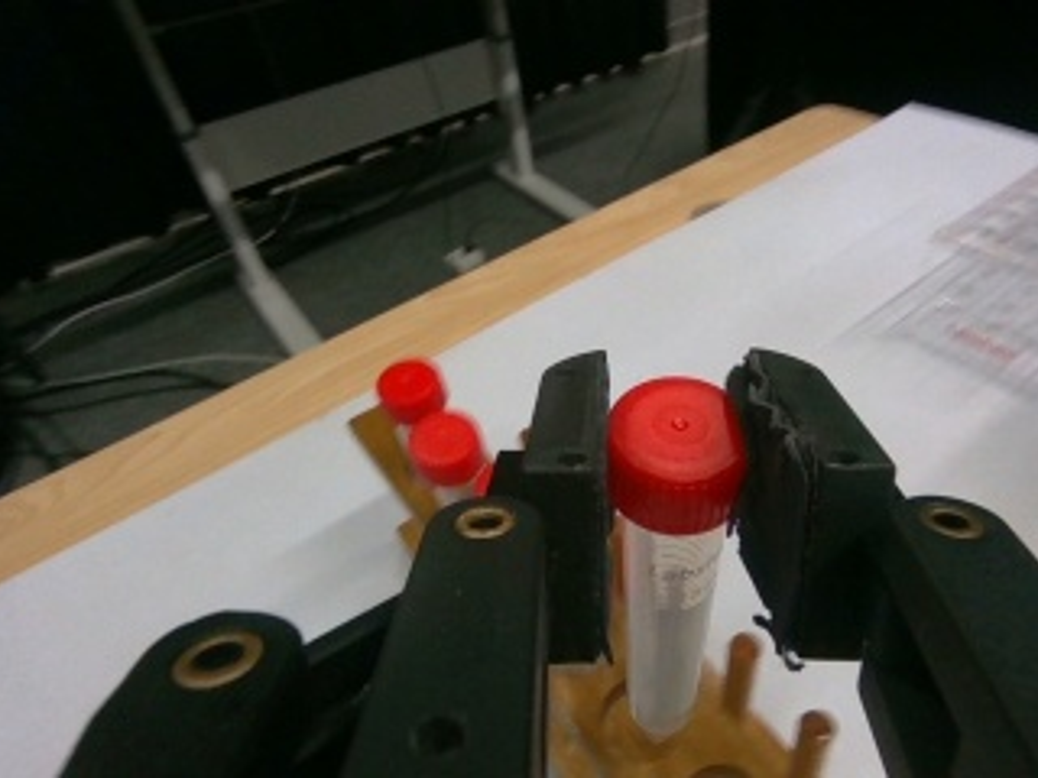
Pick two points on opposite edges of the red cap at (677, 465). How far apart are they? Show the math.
Real size ≈ 2.2 cm
Edges: (677, 377), (677, 533)
Size in the image = 533 - 377 = 156 px
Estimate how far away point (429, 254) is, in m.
1.741
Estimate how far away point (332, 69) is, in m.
1.796
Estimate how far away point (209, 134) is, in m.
1.473
